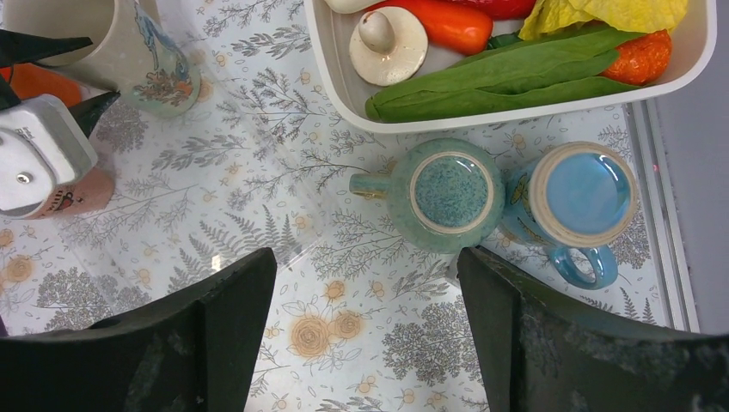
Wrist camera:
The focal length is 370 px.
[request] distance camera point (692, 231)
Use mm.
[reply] 408 mm from the camera.
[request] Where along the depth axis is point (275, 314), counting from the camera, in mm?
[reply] I'd estimate 399 mm.
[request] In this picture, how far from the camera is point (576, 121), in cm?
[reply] 40.3 cm or so.
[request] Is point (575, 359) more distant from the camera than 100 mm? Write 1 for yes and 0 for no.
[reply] 0
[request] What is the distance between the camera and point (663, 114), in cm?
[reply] The camera is 42.1 cm from point (663, 114).
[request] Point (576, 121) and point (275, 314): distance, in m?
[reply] About 0.389 m apart.
